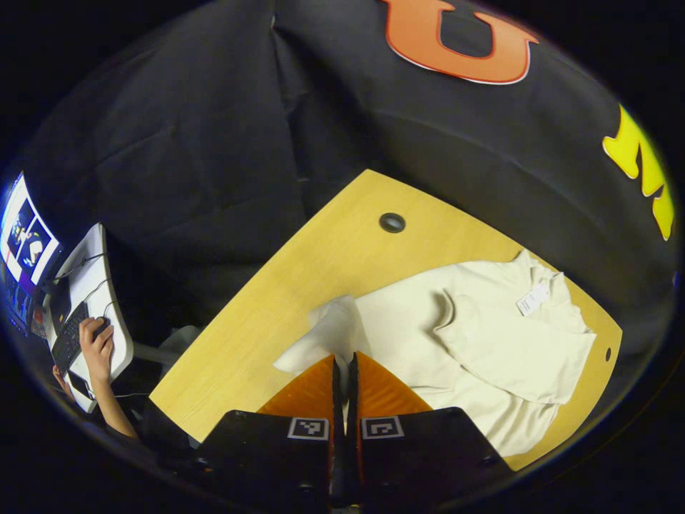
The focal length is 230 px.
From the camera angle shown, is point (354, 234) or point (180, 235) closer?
point (354, 234)

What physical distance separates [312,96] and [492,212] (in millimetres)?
548

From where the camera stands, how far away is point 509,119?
244mm

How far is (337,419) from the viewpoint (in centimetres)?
7.0

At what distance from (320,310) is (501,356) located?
313mm

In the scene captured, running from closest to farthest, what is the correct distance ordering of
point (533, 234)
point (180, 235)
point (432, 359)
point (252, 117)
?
point (432, 359) → point (533, 234) → point (252, 117) → point (180, 235)

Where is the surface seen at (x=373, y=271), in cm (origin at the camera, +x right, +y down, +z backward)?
(5.3, 2.9, -38.9)

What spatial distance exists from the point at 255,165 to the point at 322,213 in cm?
33.8

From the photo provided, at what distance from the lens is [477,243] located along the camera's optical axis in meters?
0.422

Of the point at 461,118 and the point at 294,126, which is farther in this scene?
the point at 294,126

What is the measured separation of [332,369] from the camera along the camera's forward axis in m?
0.115

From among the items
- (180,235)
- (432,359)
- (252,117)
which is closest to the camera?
(432,359)

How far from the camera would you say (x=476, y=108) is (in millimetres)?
272

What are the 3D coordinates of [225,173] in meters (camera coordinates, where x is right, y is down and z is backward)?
(-0.355, -0.286, -0.583)

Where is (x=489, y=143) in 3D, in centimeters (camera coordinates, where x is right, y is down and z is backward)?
(27.3, -24.4, -31.0)

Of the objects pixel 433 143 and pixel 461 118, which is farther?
pixel 433 143

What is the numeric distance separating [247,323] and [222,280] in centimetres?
72.6

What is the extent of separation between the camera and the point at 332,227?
0.452 m

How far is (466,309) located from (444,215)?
0.269m

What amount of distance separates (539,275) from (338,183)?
0.649 meters

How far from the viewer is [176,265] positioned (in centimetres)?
75.3

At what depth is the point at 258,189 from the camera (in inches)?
27.08

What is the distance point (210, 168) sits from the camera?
54.3cm
